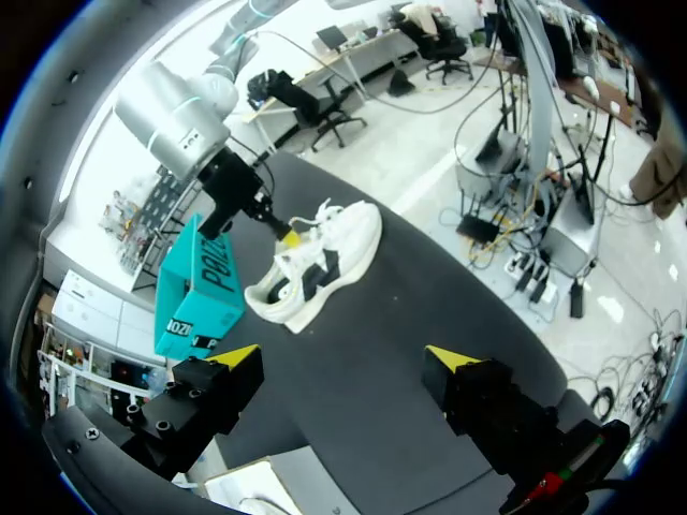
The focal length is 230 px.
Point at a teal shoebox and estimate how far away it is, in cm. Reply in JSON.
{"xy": [199, 297], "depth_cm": 42.0}
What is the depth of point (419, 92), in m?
2.01
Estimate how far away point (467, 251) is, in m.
0.96
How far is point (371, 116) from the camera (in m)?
2.15
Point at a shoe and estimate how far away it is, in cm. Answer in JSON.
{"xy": [335, 252], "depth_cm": 37.6}
